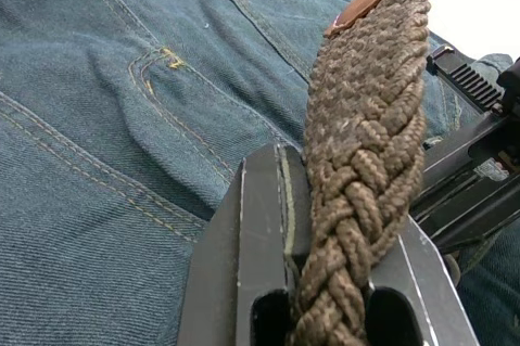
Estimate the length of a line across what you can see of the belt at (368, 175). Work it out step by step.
Actual size ≈ 1.8 cm
Opposite edges: (306, 170), (422, 181)
Apparent size = √((422 − 306)² + (181 − 170)²) = 117 px
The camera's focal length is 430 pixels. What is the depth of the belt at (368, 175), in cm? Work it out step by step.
Distance from the camera = focal length × actual size ÷ apparent size = 430 × 1.8 ÷ 117 = 6.6 cm
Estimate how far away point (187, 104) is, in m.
0.23
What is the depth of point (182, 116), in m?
0.23
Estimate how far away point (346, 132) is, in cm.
6.8
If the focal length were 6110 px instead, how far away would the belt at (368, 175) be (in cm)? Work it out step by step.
Distance from the camera = focal length × actual size ÷ apparent size = 6110 × 1.8 ÷ 117 = 94.0 cm
